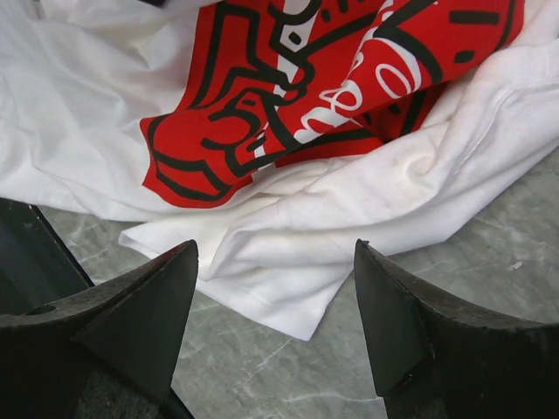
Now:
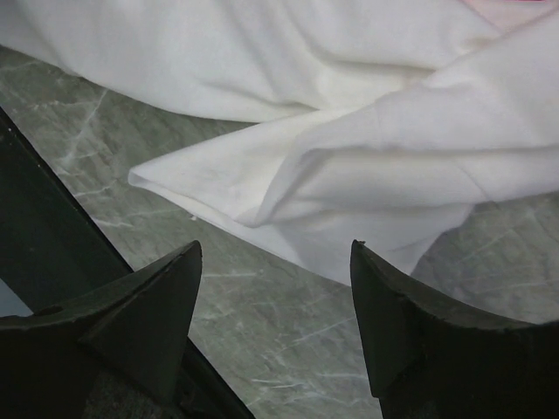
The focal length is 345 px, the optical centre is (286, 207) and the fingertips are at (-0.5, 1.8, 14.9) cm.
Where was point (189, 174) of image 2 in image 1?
[163, 236]
